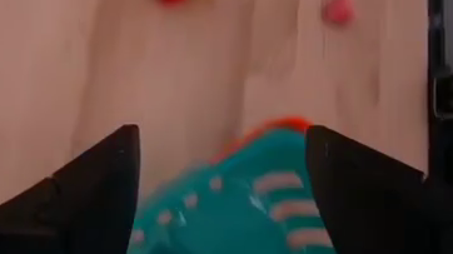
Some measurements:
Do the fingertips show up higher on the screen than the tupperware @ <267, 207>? Yes.
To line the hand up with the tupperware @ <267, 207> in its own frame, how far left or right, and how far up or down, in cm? You'd move 5.8 cm right and 16.6 cm down.
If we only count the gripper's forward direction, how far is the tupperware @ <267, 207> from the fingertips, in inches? 7.5 in along the approach axis.
